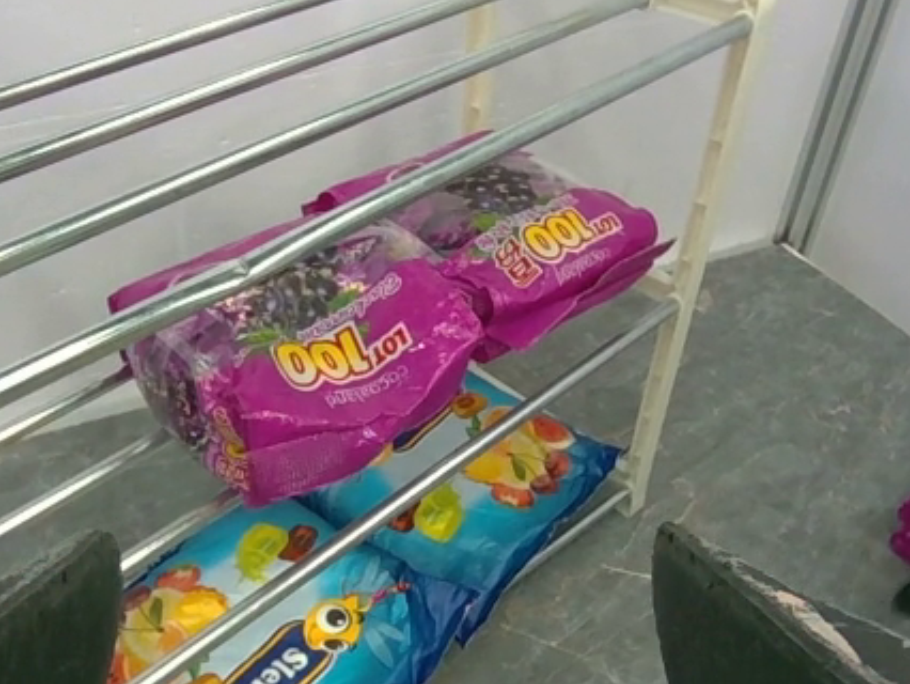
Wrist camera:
Quick check: fingertips to the magenta bag at (321,362), along the approach axis, how far?
Answer:
The magenta bag at (321,362) is 0.212 metres ahead.
The magenta bag at (321,362) sideways from the fingers: how far?
Answer:
Estimate: 0.030 metres left.
